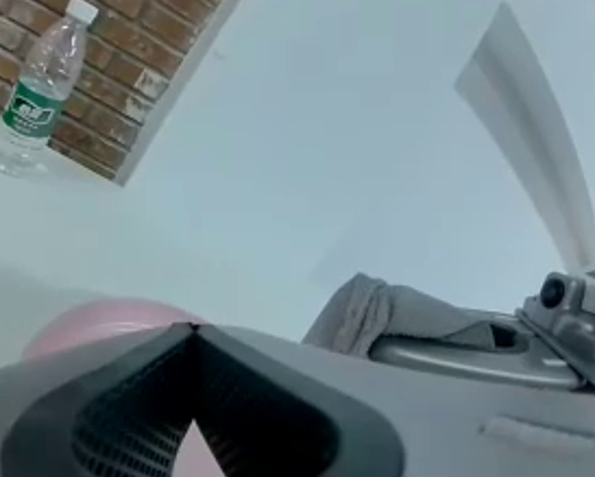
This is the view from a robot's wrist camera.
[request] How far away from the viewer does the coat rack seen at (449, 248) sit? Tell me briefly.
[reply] There isn't a coat rack in this view.
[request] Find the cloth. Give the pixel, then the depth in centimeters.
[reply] (371, 314), 16.6 cm
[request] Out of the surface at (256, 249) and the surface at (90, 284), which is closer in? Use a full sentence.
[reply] Of the surface at (90, 284) and the surface at (256, 249), the one nearer the lens is the surface at (90, 284).
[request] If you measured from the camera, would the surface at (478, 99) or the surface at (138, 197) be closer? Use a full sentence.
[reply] Of the surface at (138, 197) and the surface at (478, 99), the one nearer the lens is the surface at (138, 197).
